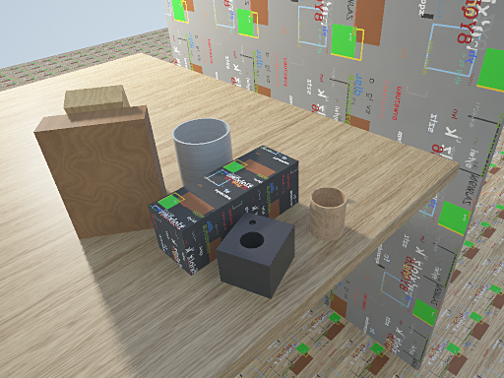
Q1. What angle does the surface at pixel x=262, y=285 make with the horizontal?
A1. 90°

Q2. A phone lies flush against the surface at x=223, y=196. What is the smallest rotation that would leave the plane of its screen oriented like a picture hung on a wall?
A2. 90°

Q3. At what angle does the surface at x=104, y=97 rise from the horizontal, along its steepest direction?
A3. 22°

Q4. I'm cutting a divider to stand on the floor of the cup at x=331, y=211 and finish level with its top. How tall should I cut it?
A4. 1.9 inches

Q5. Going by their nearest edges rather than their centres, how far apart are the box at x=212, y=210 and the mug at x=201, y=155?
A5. 1.0 inches

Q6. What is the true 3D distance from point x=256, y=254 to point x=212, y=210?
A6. 3.3 inches

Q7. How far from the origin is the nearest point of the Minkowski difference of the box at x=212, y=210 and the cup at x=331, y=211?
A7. 1.8 inches

